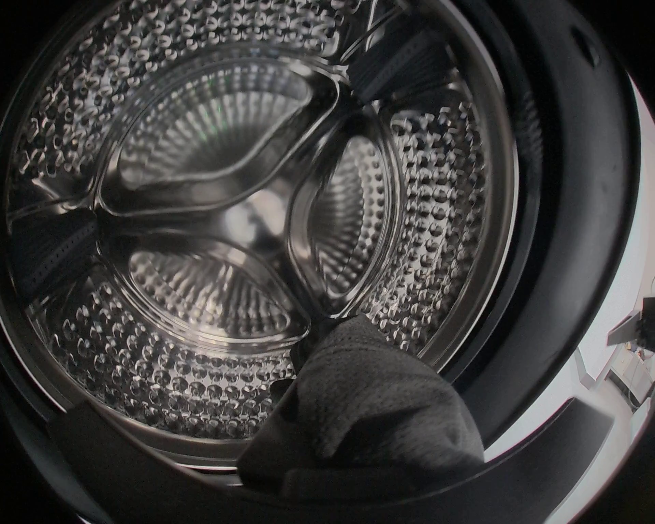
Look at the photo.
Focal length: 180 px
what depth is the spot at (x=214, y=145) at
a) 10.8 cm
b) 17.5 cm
b

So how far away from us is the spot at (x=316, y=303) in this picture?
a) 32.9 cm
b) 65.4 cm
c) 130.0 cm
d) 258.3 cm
a

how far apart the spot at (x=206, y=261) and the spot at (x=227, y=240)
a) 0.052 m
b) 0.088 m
a

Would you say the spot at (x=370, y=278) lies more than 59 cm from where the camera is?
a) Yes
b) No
b

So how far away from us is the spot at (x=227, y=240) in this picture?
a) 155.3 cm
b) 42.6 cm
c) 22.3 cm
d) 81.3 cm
c

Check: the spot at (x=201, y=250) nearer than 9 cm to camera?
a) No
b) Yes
a

